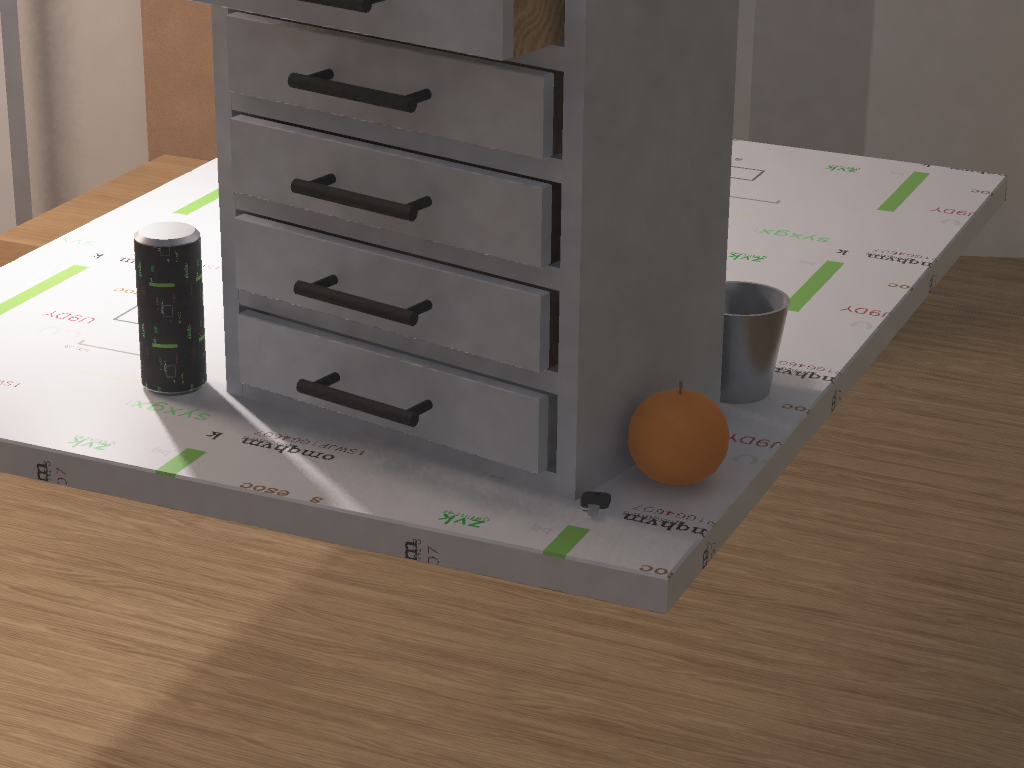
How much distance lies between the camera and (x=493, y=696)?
8.880 ft

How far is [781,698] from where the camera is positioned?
8.887 ft

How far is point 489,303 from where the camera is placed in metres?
1.674

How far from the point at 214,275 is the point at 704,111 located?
604 millimetres

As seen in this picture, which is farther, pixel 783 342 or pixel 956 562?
pixel 956 562

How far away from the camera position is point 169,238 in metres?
1.826

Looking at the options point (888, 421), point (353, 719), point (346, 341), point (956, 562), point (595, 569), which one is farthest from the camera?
point (888, 421)

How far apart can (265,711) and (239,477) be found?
99.2cm

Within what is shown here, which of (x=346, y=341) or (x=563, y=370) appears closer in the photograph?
(x=563, y=370)

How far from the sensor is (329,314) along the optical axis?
1773 millimetres

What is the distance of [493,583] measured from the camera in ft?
9.751

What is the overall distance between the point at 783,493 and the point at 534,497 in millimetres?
1574

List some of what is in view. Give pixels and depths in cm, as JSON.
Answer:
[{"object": "key", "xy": [595, 502], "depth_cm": 168.8}]

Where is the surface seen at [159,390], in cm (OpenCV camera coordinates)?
(-28.5, 0.5, 187.0)

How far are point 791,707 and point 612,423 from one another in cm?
106.3

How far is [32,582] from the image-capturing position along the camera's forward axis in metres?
2.962

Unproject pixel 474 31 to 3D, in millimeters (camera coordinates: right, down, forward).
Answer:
(-25, -236, 1544)

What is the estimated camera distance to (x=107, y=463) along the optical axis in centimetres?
175.7
